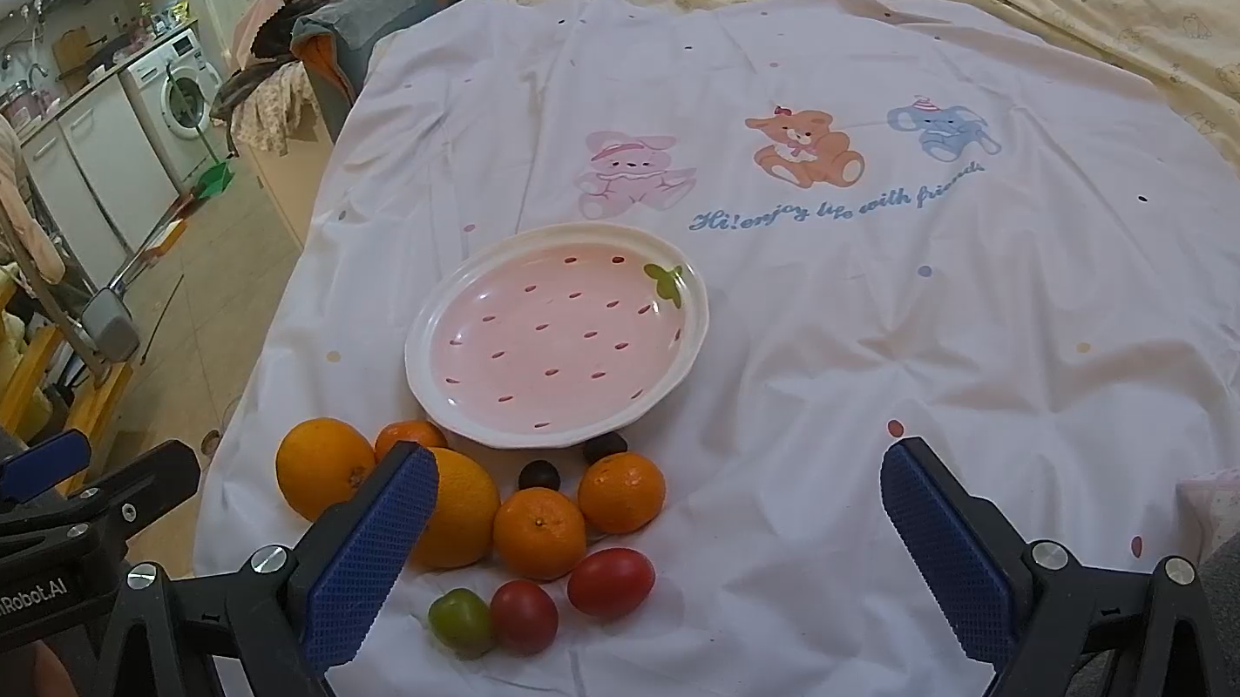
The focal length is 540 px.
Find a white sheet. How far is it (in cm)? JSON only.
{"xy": [857, 322], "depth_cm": 32.8}
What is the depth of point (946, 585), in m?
0.074
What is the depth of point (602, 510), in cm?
23.6
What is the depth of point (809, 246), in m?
0.384
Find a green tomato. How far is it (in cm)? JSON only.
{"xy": [461, 620], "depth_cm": 18.8}
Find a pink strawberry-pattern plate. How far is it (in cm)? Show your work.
Position in the image: (430, 340)
Edge pixels: (408, 385), (704, 287)
Apparent size = sqrt((704 - 408)**2 + (385 - 287)**2) = 312 px
Actual size ~ 19.7 cm
Depth = focal length * actual size / apparent size = 540 * 19.7 / 312 = 34.1 cm
